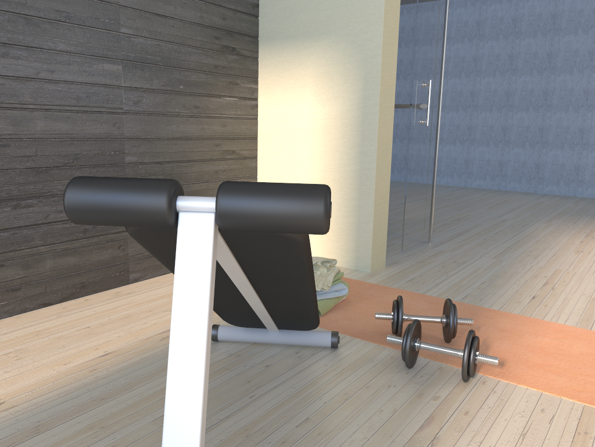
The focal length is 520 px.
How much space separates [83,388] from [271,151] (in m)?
2.05

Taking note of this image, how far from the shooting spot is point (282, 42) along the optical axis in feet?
10.5

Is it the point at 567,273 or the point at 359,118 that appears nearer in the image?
the point at 359,118

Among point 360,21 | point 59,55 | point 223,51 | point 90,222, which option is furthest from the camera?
point 223,51

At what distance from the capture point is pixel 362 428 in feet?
4.82

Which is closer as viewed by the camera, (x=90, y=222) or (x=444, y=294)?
(x=90, y=222)

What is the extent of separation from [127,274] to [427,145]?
2.17 metres

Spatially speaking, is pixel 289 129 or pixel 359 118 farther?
pixel 289 129

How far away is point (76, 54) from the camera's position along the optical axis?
233 cm

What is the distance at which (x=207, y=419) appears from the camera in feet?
4.90

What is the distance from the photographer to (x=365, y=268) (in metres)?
3.07

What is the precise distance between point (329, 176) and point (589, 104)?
5.35 m

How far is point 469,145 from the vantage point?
7.80 metres

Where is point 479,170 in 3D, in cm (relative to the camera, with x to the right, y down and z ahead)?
(274, -79, 776)

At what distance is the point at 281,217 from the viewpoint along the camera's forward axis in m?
0.81

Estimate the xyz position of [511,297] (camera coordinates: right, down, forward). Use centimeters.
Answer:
(111, 38, 266)

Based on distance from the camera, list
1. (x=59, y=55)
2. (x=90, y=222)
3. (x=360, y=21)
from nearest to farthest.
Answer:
(x=90, y=222) → (x=59, y=55) → (x=360, y=21)

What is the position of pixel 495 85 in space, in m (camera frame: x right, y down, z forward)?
(2.87, -1.99, 7.47)

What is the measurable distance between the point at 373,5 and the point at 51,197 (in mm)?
1930

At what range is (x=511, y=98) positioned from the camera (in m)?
7.37

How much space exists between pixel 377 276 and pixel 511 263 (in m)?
0.99

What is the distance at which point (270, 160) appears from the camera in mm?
3383

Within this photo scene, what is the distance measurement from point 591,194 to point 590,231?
284 cm
